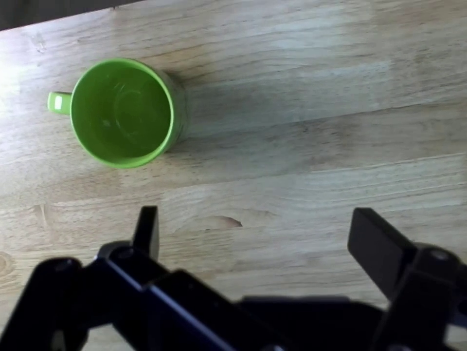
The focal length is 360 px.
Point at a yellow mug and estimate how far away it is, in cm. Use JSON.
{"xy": [121, 114], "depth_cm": 37.0}
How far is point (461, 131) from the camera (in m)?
0.337
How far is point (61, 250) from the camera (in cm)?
42.0
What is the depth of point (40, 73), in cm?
37.9
